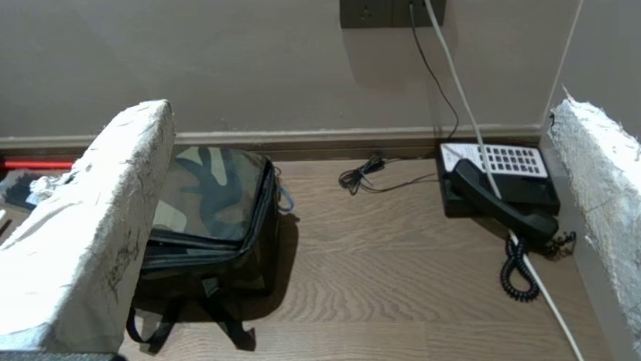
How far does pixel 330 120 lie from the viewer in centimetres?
101.8

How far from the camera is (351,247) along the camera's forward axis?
938 mm

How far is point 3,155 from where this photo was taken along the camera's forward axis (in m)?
1.108

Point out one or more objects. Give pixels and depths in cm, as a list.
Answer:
- bag (213, 195): 80.2 cm

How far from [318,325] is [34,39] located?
715 mm

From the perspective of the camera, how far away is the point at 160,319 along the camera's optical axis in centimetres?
86.1

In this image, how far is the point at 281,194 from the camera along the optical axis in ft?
3.383

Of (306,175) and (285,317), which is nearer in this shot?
(285,317)

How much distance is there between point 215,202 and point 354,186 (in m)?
0.336

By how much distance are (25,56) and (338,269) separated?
2.302 feet

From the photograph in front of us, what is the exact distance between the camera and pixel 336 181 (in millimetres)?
1046

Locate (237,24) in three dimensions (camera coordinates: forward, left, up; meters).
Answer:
(0.852, 0.145, 0.271)

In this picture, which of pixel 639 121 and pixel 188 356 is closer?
pixel 639 121

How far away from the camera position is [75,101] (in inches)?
39.30

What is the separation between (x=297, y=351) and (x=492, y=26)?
0.633 meters

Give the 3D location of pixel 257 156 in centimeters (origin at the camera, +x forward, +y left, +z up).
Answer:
(84.6, 10.7, 4.1)

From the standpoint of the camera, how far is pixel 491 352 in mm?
795

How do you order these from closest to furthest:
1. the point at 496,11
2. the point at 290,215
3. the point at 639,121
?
the point at 639,121
the point at 496,11
the point at 290,215
